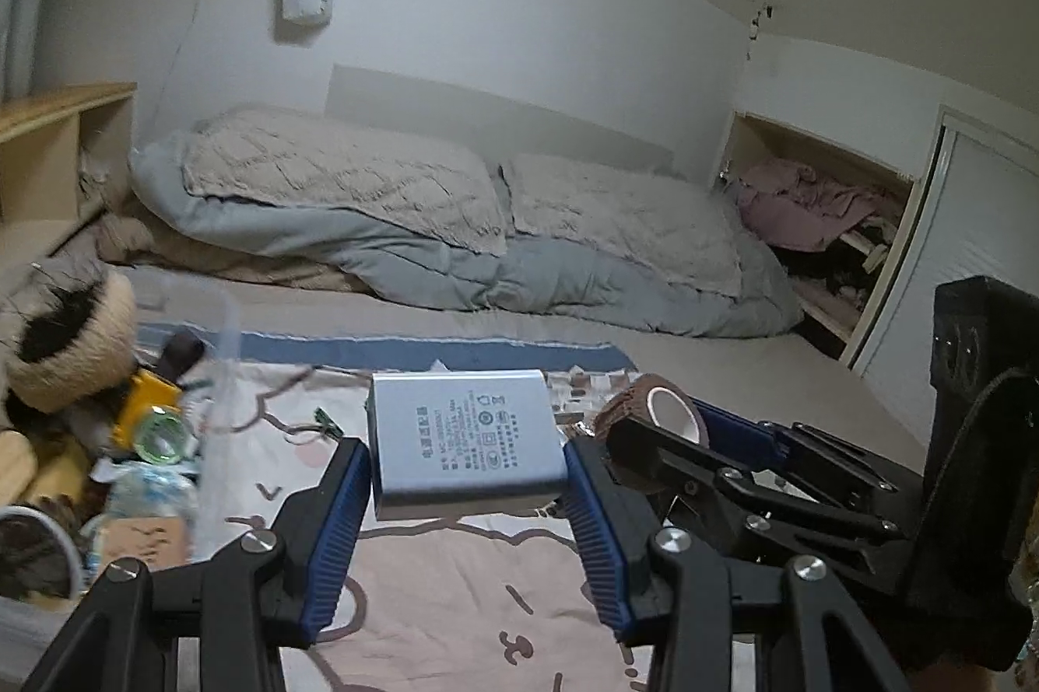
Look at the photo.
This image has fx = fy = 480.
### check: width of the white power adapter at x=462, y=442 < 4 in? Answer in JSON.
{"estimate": true}

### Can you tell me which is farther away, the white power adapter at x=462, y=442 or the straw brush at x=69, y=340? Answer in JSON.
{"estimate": "straw brush"}

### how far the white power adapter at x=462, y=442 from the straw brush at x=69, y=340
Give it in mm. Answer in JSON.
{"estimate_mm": 356}

